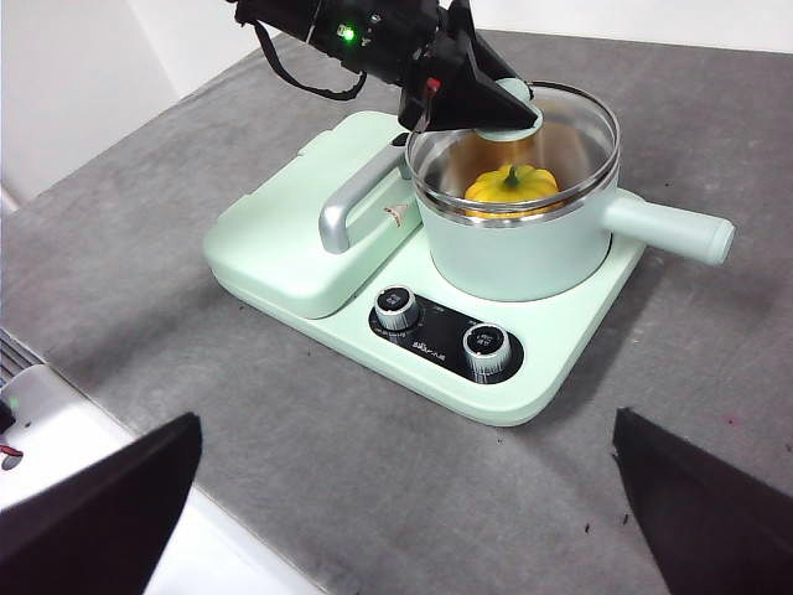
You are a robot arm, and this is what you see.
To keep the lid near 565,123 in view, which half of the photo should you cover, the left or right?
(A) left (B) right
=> A
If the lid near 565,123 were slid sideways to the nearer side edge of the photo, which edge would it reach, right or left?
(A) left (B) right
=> B
